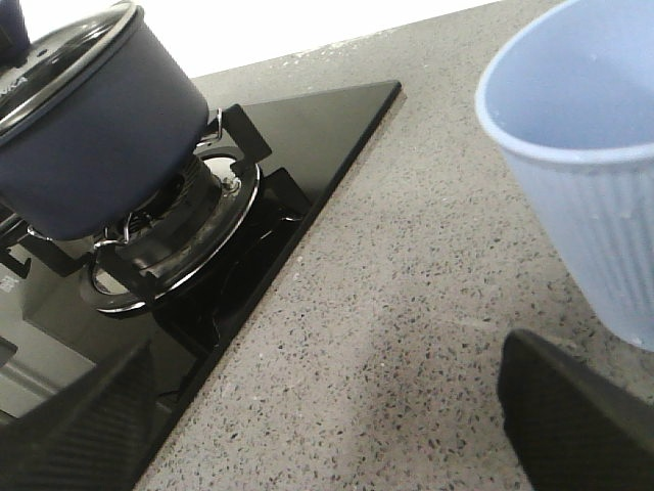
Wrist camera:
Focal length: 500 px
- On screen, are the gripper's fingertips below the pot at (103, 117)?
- Yes.
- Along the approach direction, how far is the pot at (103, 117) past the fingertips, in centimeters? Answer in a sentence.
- The gripper's remaining advance to be level with the pot at (103, 117) is 20.0 cm.
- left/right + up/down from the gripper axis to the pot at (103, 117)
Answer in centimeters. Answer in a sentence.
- The in-plane displacement from the gripper axis to the pot at (103, 117) amounts to 12.9 cm left and 3.2 cm up.
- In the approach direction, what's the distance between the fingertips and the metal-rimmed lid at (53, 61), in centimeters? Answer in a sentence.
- The approach depth from the fingertips to the metal-rimmed lid at (53, 61) is about 22.1 cm.
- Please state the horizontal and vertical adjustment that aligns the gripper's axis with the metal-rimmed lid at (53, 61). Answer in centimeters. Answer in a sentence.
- In the gripper's frame, pointing the fingers straight at the metal-rimmed lid at (53, 61) calls for a shift of 16.2 cm left and 6.2 cm up.
